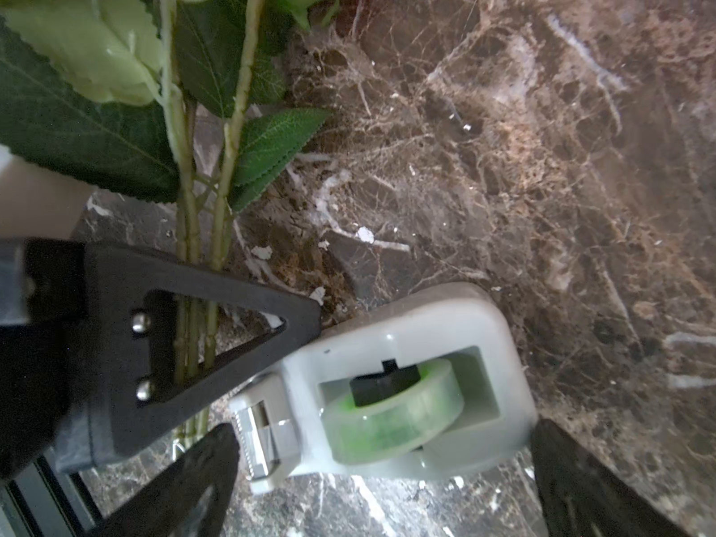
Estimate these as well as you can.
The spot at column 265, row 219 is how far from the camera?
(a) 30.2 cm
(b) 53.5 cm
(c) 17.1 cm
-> c
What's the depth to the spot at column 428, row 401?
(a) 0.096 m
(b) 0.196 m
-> a
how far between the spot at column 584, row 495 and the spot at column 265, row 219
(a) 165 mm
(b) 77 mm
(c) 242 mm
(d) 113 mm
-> a
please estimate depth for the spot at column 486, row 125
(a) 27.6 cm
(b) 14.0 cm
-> b
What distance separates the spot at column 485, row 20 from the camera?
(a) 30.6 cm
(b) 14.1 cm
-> b
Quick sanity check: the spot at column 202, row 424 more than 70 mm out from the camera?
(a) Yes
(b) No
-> a
